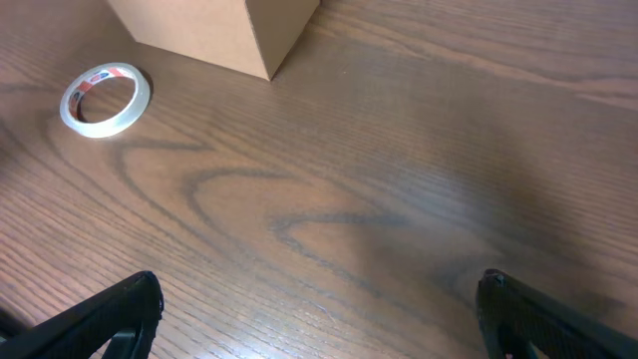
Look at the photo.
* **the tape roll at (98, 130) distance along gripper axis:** 9.8 inches
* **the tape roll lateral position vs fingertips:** 8.9 inches to the left
